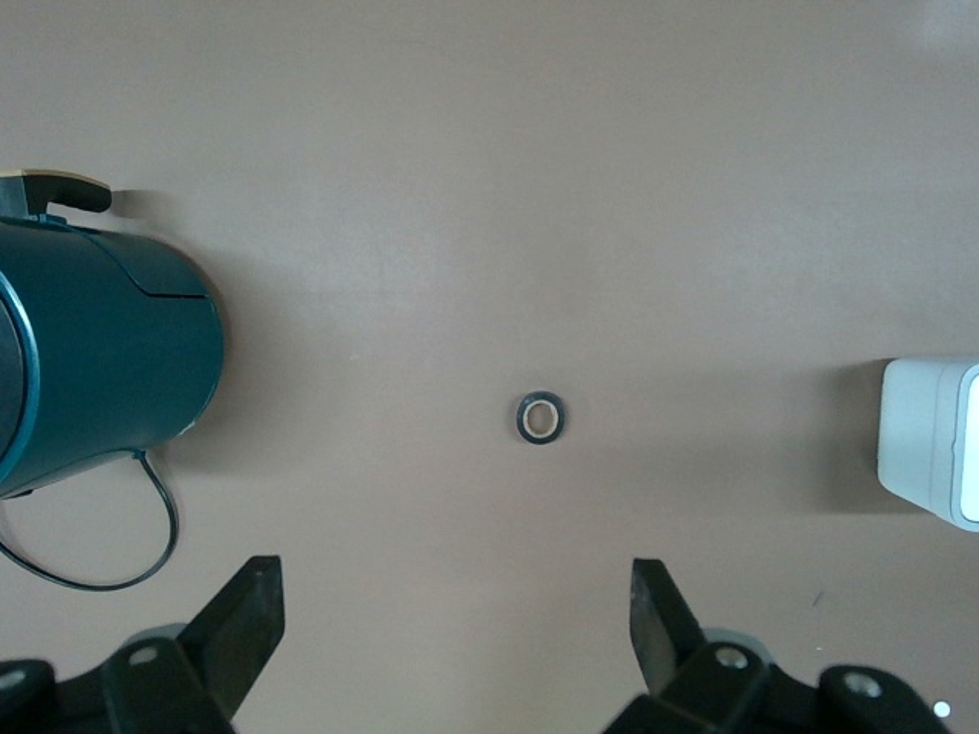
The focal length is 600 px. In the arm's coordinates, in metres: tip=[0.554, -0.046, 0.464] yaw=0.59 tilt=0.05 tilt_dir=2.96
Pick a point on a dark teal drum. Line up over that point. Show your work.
Dark teal drum: pixel (94, 369)
Spot straight below the gripper: (499, 407)
Gap right in the image ≈ -0.294 m
Gap up in the image ≈ 0.055 m
Image right, in the arm's axes = (cos(yaw), sin(yaw)) = (cos(0.59), sin(0.59)) = (0.831, 0.556)
Image up, in the arm's axes = (-sin(yaw), cos(yaw)) = (-0.556, 0.831)
Move = gap right × image right + gap up × image up = -0.294 × (0.831, 0.556) + 0.055 × (-0.556, 0.831) = (-0.275, -0.118) m
Goal = tip + move = (0.554, -0.046) + (-0.275, -0.118) = (0.279, -0.164) m
Distance to move = √((-0.275)² + (-0.118)²) = 0.299 m
Lined up before moving (within 0.02 m)? 0.299 ≥ 0.02, so no
